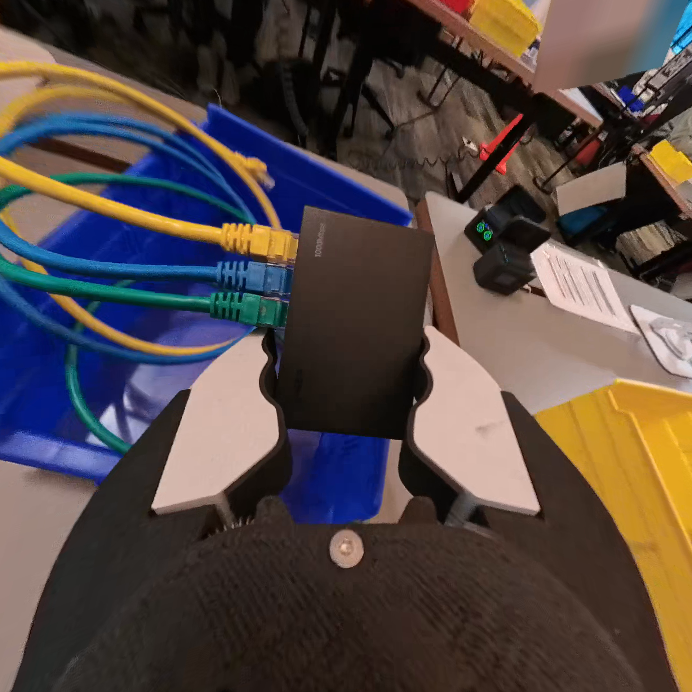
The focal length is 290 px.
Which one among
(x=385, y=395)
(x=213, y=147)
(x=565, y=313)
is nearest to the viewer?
(x=385, y=395)

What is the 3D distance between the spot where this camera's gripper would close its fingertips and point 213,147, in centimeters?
19.1

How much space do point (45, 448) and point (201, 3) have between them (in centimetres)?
212.2

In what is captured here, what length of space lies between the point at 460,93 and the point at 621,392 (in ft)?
14.407

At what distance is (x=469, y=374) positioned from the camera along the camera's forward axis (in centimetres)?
9.7

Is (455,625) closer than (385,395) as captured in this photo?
Yes

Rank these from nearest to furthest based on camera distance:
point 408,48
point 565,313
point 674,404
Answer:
point 674,404, point 565,313, point 408,48

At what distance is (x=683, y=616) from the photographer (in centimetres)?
22.2

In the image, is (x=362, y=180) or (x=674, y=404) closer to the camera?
(x=674, y=404)

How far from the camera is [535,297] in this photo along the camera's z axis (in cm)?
50.9

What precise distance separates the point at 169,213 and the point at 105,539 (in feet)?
0.845

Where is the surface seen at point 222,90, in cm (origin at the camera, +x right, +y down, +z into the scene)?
(-64.4, -132.8, 151.0)

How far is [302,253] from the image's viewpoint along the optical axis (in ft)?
0.351

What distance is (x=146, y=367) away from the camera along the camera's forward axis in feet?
0.769

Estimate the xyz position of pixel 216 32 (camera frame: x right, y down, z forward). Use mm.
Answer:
(-687, -1664, 1540)

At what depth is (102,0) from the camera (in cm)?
149.8

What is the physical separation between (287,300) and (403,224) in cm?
23.6

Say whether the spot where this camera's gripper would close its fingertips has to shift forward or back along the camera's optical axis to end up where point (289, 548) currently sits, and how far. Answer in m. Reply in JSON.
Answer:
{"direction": "back", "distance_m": 0.095}

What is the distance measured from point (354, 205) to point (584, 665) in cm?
32.5

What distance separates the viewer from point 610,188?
7.669 feet

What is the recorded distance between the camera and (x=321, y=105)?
1.843 metres

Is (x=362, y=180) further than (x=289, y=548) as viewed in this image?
Yes

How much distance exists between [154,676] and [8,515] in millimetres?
229

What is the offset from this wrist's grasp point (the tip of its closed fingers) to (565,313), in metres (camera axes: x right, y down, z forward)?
(0.399, -0.051, 0.384)

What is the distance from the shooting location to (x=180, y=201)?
0.249m

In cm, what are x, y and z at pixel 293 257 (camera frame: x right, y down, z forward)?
(-2.1, -3.5, 11.3)

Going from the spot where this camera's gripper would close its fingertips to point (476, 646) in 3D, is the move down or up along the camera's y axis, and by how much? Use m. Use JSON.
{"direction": "down", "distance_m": 0.049}
